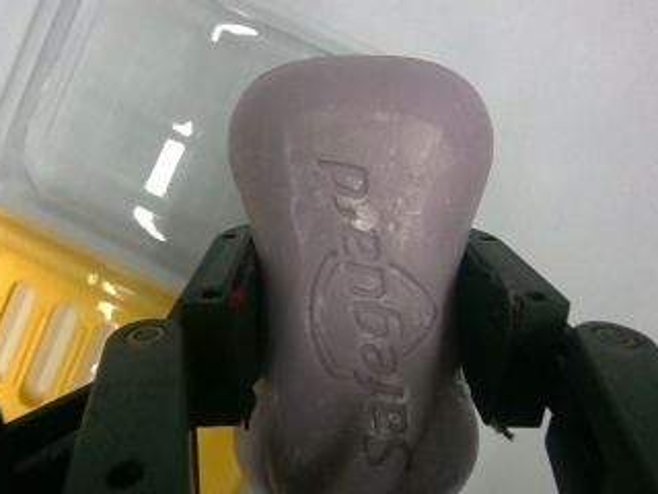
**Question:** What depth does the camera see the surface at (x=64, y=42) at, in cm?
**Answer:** 16 cm

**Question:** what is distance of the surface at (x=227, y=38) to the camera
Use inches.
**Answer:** 6 in

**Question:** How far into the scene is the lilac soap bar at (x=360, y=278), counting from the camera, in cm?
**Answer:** 7 cm

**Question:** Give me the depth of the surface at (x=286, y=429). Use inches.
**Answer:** 3 in

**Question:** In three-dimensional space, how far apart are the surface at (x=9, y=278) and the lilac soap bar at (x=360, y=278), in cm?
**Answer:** 15 cm

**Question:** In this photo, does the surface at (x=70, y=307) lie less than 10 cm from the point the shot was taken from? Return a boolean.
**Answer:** False

